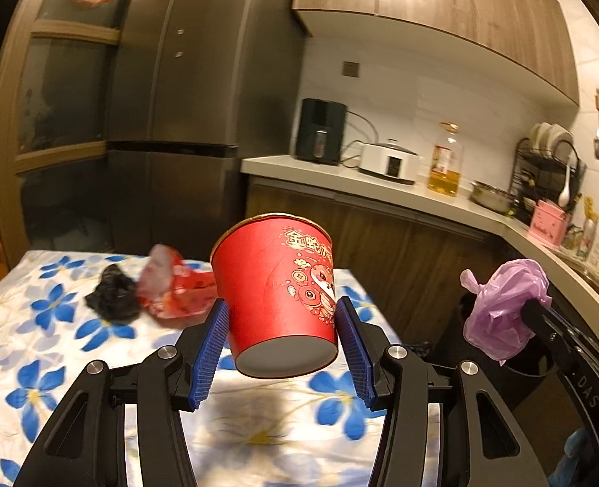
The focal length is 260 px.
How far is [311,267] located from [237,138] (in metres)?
0.795

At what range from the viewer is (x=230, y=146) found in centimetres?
77.8

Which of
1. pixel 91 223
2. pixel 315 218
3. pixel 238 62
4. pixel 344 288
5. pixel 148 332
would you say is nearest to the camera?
pixel 148 332

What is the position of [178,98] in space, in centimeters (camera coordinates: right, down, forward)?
(-41.7, -51.1, 72.3)

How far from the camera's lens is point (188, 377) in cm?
6.6

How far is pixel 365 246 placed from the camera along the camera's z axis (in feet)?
2.904

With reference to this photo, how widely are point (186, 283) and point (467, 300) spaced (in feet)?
1.489

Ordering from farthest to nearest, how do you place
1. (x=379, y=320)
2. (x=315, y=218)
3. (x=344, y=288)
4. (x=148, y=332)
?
(x=315, y=218) > (x=344, y=288) > (x=379, y=320) > (x=148, y=332)

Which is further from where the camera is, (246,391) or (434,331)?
(434,331)

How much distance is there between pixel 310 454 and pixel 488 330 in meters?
0.188

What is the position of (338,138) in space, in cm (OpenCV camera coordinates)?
(18.3, -47.9, 110.6)

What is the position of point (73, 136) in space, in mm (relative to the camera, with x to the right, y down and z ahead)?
(-1038, -501, 760)

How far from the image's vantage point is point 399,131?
118.6 centimetres

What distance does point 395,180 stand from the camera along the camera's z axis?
3.292 ft

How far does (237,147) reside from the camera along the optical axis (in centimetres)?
81.8

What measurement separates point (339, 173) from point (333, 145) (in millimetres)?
281

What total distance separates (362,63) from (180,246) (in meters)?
1.290

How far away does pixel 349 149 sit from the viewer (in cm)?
114.0

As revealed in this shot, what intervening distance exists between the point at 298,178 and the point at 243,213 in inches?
10.56

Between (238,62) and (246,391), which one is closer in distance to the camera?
(246,391)

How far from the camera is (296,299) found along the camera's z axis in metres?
0.113

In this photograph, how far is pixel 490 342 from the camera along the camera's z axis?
140mm

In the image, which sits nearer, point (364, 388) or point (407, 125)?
point (364, 388)
